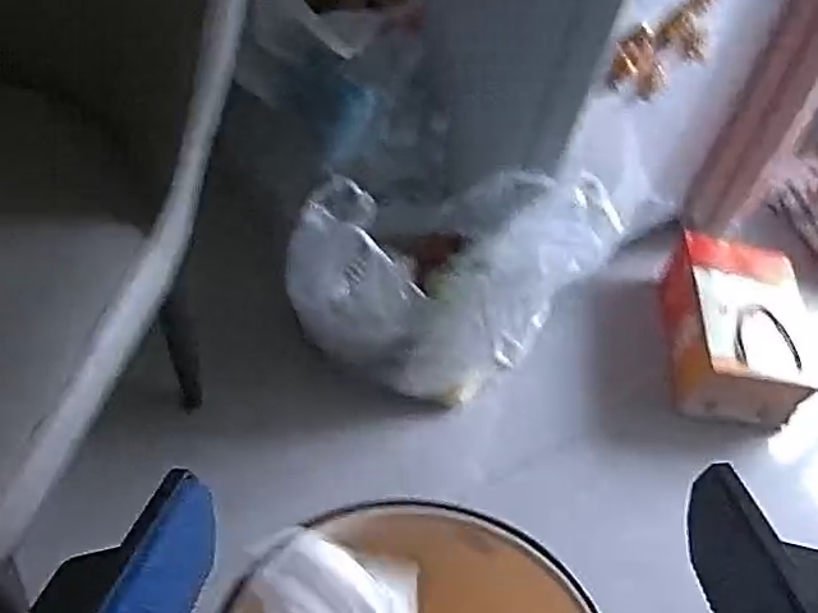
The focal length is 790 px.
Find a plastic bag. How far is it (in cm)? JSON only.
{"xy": [436, 313], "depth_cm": 92.2}
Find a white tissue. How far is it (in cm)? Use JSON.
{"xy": [308, 595], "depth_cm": 41.1}
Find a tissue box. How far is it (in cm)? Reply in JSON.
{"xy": [735, 318], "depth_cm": 108.5}
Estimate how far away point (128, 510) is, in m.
0.826
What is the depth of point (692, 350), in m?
1.083
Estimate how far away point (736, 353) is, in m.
1.042
